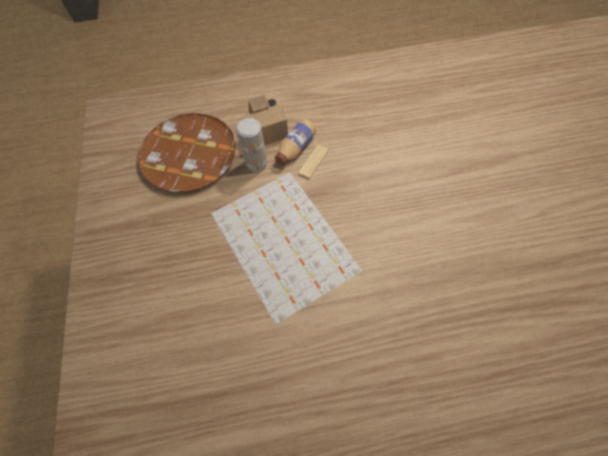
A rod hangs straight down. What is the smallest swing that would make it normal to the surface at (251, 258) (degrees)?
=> 0°
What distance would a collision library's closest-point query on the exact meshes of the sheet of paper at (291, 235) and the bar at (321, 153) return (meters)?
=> 0.015 metres
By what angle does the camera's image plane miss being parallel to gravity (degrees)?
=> 64°
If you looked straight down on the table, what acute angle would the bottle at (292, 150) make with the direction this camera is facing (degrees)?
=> 36°
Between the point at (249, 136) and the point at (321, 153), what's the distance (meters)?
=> 0.203 metres
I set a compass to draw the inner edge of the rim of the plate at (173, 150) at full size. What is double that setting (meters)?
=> 0.237 metres
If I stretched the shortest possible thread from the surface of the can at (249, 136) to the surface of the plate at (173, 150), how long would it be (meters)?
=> 0.028 metres
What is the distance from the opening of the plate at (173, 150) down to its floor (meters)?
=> 0.014 metres
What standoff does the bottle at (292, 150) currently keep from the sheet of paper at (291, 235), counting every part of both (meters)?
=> 0.022 metres
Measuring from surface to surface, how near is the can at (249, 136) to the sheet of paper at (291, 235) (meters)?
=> 0.039 metres
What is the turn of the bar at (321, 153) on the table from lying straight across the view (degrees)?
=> 61°
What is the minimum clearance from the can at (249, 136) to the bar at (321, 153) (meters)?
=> 0.082 metres
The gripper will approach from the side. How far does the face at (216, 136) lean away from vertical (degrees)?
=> 89°
